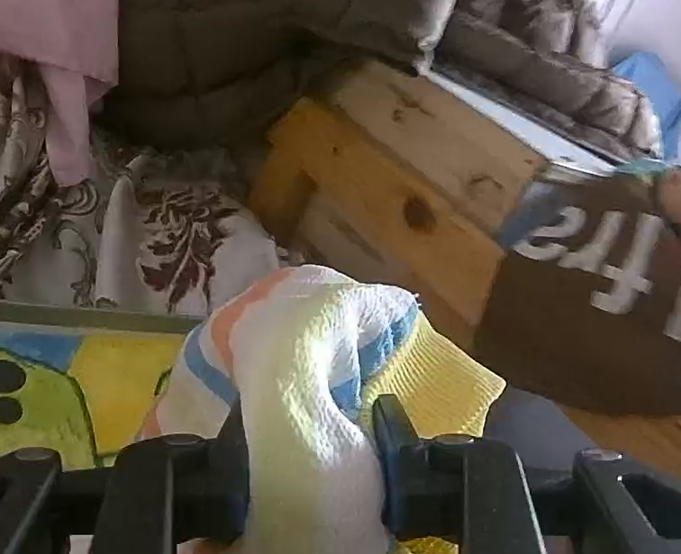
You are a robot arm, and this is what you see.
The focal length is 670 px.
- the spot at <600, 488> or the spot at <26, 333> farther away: spot at <26, 333>
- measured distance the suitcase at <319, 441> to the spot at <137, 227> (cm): Can't see any suitcase.
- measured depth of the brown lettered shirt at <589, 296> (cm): 41.0
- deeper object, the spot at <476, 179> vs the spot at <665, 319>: spot at <476, 179>
